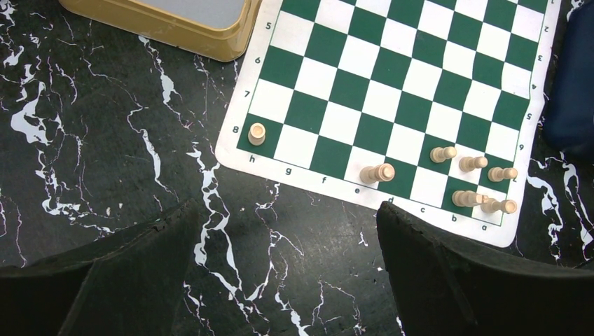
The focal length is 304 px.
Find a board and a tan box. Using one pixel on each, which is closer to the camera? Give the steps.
Board: at (392, 77), depth ≈ 32.2 cm
Tan box: at (175, 28), depth ≈ 25.5 cm
Compare the depths: 25.5 < 32.2
Closer: tan box
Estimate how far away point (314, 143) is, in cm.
30.5
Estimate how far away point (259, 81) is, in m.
0.302
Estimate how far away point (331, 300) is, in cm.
29.9
